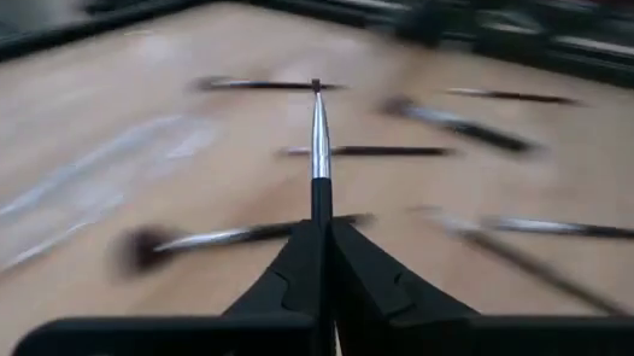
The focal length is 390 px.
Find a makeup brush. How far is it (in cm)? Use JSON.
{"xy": [399, 105], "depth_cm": 39.4}
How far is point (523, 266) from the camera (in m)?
0.232
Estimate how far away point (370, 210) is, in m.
0.266
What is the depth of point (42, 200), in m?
0.261
